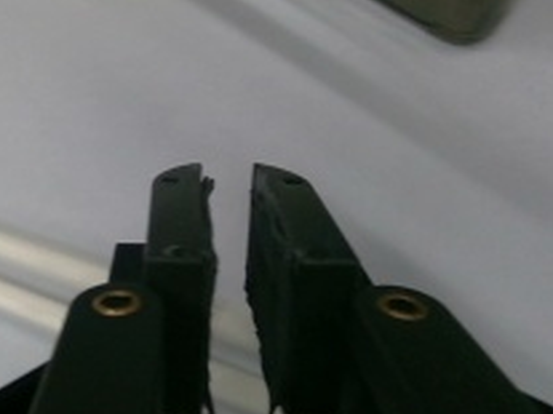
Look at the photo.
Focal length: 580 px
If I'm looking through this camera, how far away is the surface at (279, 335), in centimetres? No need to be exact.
8 centimetres
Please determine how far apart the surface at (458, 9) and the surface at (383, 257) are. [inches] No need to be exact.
3 inches
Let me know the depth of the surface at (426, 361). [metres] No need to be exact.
0.06 metres
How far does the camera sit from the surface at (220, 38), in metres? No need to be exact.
0.16 metres
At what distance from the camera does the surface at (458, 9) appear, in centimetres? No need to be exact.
17 centimetres
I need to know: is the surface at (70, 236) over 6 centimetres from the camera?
yes
